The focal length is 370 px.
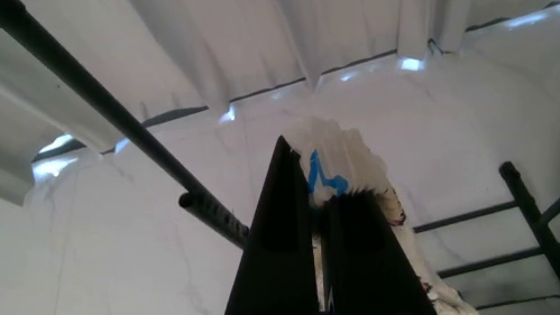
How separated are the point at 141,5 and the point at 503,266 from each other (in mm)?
1282

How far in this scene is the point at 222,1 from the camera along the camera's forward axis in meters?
1.135

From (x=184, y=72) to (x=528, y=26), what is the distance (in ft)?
4.276

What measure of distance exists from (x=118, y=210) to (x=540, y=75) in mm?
1642

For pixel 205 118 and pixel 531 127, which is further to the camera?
pixel 205 118

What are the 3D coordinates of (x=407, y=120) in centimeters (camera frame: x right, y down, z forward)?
(46.4, -13.4, 132.1)

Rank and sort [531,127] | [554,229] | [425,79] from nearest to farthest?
1. [554,229]
2. [531,127]
3. [425,79]

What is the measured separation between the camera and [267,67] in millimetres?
1440

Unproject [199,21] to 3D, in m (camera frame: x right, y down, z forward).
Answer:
(-0.266, -0.450, 1.191)

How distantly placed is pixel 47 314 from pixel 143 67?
0.953 meters

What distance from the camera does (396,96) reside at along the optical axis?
4.515 feet

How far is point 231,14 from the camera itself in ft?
3.887

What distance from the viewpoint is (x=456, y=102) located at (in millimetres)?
1307

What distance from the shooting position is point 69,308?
4.266 ft

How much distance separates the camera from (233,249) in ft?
4.110

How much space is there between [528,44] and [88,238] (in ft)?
5.996

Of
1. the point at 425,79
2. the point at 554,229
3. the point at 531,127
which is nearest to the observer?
the point at 554,229

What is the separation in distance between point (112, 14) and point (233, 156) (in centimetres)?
64.4

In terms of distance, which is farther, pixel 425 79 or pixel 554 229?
pixel 425 79

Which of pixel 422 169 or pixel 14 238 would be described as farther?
pixel 14 238

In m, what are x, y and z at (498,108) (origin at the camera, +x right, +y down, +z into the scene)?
(0.757, -0.171, 1.258)

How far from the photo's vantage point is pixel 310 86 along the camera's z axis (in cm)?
146.5

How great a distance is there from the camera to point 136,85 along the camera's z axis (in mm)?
1403
